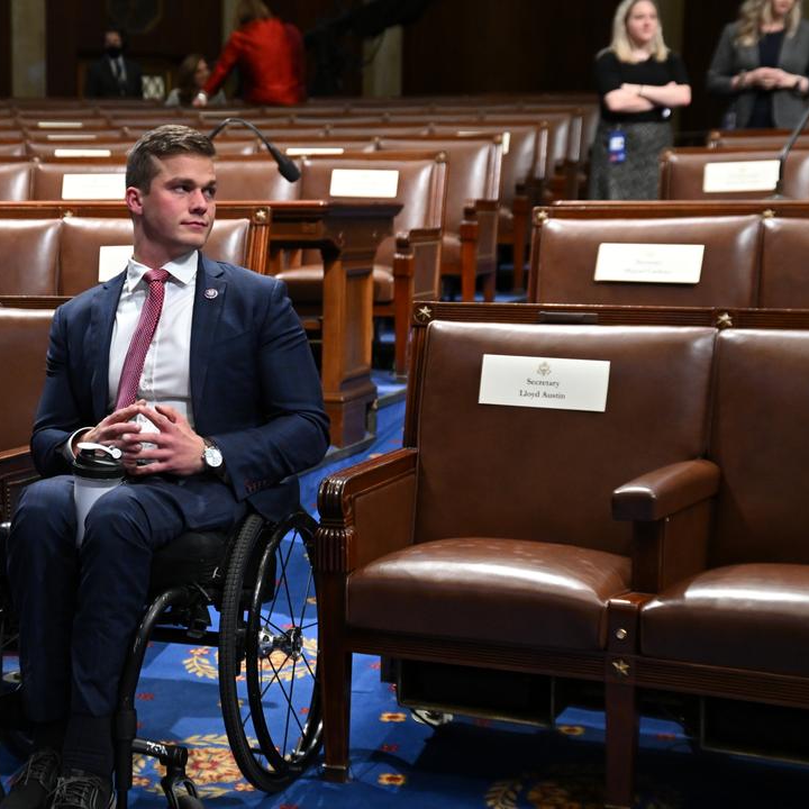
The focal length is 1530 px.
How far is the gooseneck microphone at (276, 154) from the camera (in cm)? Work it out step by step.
Edges: (213, 128), (301, 175)
Physical size parallel to the image plane ≈ 26.5 cm
Apparent size = √((301 - 213)² + (175 - 128)²) = 100 px
Depth = focal length × physical size / apparent size = 1530 × 26.5 / 100 = 405.4 cm
